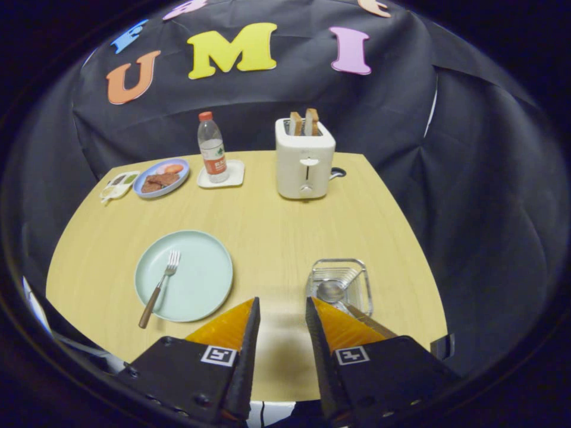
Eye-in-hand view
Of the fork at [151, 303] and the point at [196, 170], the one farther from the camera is the point at [196, 170].
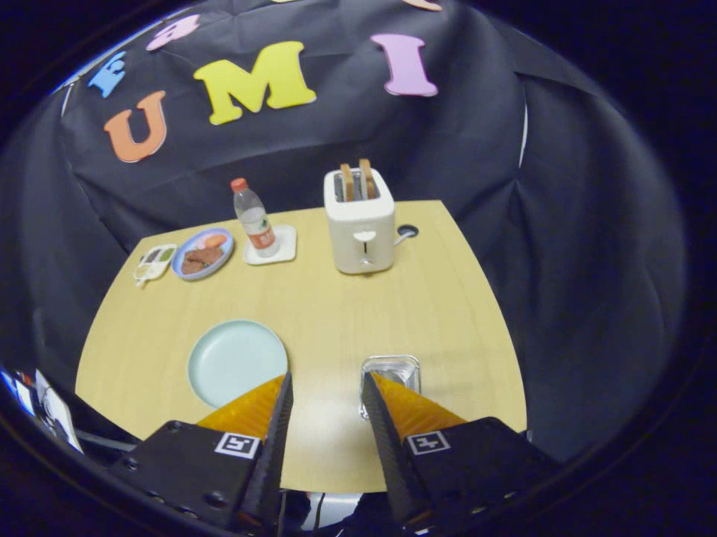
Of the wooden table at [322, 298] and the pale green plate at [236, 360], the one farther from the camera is the wooden table.
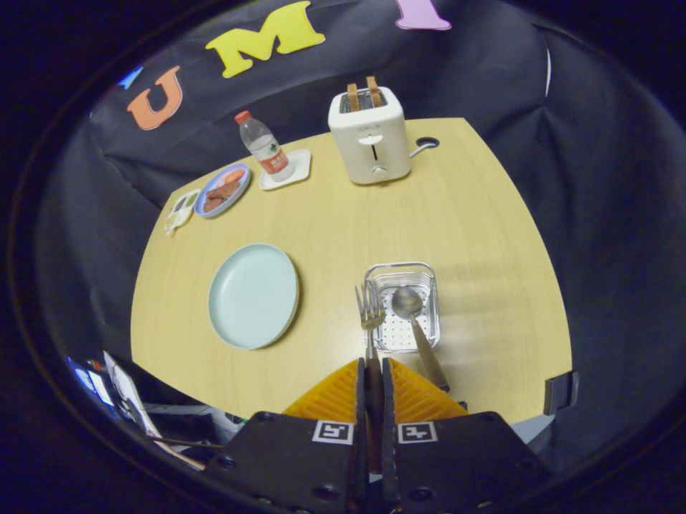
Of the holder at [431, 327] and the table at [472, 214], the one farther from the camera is the table.
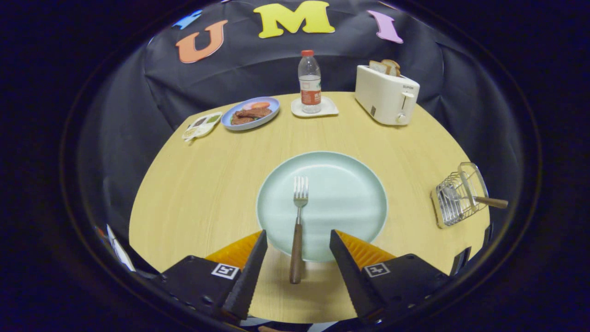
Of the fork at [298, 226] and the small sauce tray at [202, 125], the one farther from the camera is the small sauce tray.
